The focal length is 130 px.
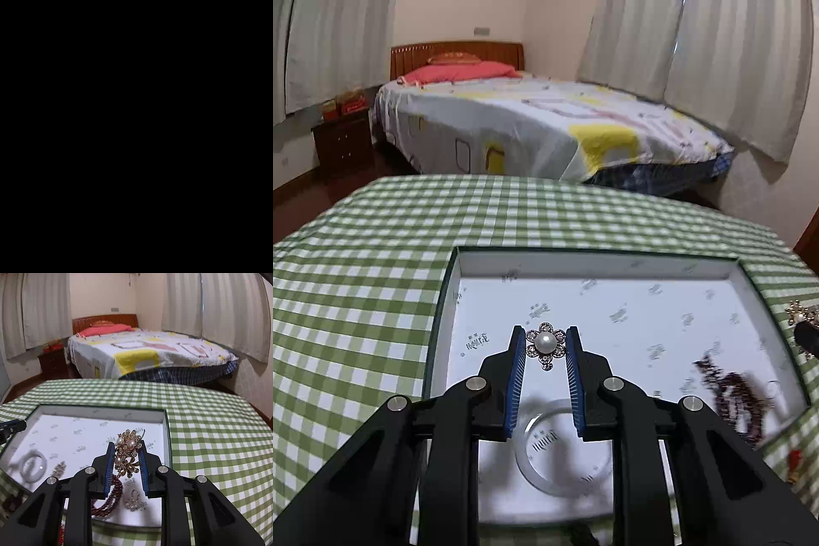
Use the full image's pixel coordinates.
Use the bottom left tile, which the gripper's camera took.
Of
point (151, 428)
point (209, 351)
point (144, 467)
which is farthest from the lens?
point (209, 351)

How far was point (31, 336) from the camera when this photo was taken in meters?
1.34

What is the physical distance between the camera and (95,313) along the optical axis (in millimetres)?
1882

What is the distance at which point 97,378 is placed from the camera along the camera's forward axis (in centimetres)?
70.6

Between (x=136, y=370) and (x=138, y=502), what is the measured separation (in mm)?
492

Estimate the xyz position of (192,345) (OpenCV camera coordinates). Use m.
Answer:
(0.475, -0.540, 0.916)

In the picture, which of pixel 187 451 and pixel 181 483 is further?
pixel 187 451

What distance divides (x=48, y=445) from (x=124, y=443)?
0.20m

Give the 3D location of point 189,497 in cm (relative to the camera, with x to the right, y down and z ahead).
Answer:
(3.6, 5.6, 6.3)

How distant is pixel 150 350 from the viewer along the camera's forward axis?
553mm

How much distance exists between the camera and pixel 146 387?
0.44 meters

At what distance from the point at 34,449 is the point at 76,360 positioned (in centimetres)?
139.2

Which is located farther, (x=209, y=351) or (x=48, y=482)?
(x=209, y=351)

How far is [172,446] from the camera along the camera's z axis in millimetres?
226

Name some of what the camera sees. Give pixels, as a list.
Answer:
- white bangle (34,466)
- dark red bead bracelet (110,500)

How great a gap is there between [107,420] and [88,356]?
0.67m

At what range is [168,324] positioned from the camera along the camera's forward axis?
5.473 feet

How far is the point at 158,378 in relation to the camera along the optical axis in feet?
1.97
